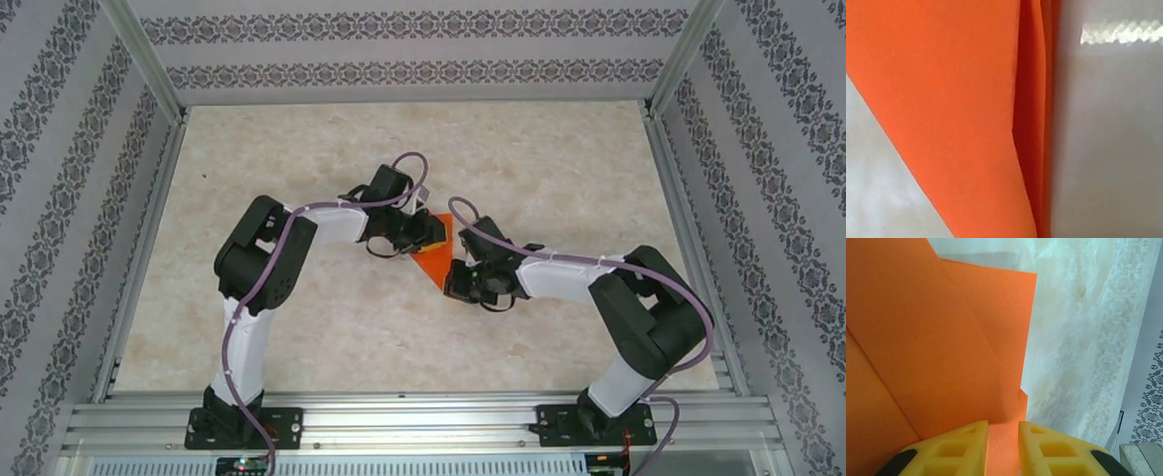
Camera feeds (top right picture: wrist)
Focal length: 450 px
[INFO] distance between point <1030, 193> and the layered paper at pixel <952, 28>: 36 mm
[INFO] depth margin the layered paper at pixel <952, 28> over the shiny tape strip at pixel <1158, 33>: 21 mm
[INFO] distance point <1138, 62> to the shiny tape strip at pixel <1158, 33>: 5 mm
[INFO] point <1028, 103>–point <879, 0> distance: 41 mm
